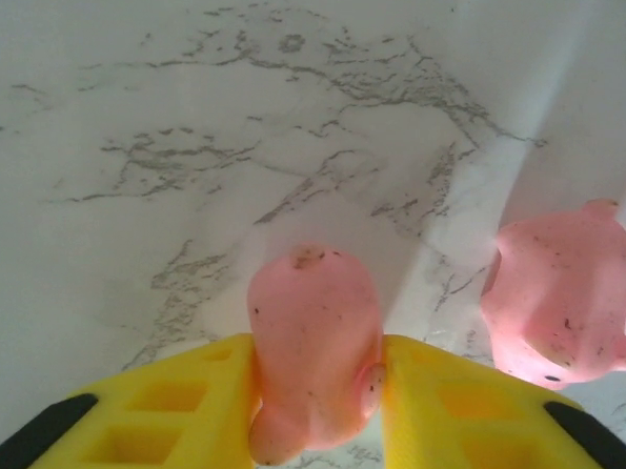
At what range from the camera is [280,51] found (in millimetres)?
91

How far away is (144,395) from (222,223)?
0.131 feet

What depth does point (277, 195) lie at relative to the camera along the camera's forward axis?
0.316 ft

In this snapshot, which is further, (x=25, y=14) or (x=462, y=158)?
(x=462, y=158)

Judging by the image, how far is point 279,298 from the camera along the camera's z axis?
0.083 m

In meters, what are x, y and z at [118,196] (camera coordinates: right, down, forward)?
(-0.042, -0.008, 0.089)

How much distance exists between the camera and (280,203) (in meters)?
0.097

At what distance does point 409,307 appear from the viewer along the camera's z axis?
0.108 meters

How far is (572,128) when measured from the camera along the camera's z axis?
0.362 feet

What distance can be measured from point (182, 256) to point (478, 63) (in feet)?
0.282

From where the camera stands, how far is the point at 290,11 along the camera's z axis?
0.091 metres

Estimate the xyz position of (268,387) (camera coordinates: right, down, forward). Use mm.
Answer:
(-9, 32, 85)

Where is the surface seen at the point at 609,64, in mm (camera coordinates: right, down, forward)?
(81, -46, 110)

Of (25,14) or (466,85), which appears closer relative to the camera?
(25,14)

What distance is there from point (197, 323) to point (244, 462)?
3.2cm

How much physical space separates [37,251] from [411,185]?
8.6cm

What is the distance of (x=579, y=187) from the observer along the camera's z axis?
0.373 ft

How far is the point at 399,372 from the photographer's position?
0.074 metres

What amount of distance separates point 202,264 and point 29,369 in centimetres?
4.4

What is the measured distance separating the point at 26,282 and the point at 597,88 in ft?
0.490
